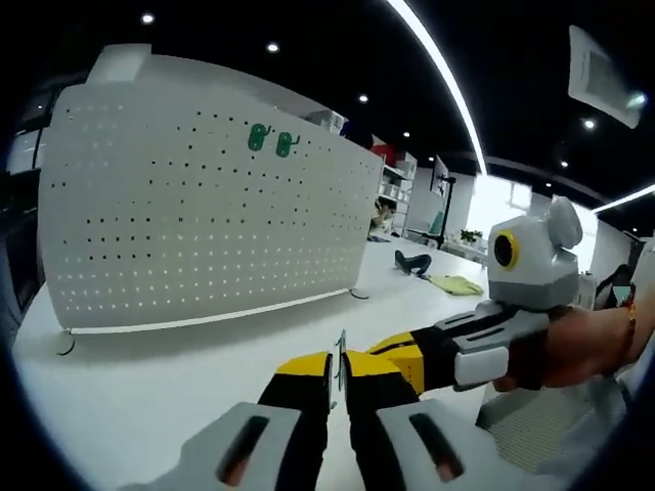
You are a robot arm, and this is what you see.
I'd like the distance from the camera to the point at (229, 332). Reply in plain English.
From the lens, the point at (229, 332) is about 31.5cm away.
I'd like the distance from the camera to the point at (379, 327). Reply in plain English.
From the lens, the point at (379, 327) is about 42.9cm away.
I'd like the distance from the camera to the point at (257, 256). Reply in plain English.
From the lens, the point at (257, 256) is about 36.4cm away.
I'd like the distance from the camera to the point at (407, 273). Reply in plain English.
From the lens, the point at (407, 273) is about 86.8cm away.
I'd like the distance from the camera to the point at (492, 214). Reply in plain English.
From the lens, the point at (492, 214) is about 433.8cm away.
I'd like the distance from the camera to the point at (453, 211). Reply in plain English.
From the lens, the point at (453, 211) is about 494.4cm away.
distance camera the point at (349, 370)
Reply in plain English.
Measured from the camera, the point at (349, 370) is 8.1cm away.
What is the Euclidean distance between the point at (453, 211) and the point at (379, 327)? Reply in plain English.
As the crow flies, the point at (453, 211) to the point at (379, 327) is 557.6cm.
